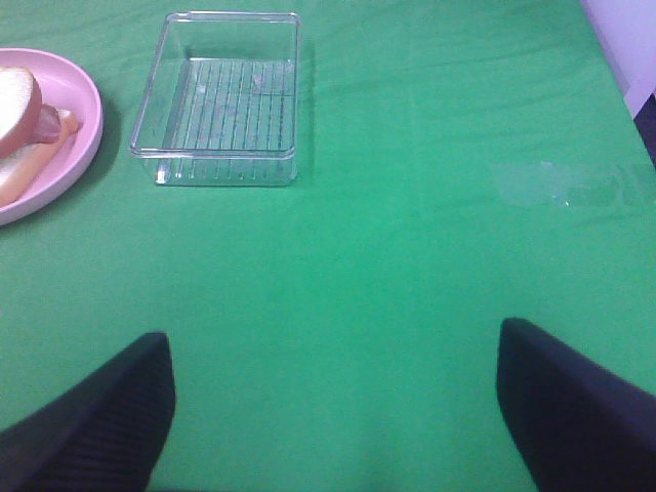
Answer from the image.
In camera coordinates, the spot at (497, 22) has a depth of 589 millimeters.
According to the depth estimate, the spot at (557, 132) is 491 millimeters from the camera.
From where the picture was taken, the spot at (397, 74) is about 534 millimeters away.
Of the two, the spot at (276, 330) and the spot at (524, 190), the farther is the spot at (524, 190).
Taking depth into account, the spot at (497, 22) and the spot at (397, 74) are 153 millimeters apart.
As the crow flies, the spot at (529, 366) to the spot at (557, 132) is 444 millimeters.
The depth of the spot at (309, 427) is 332 millimeters.
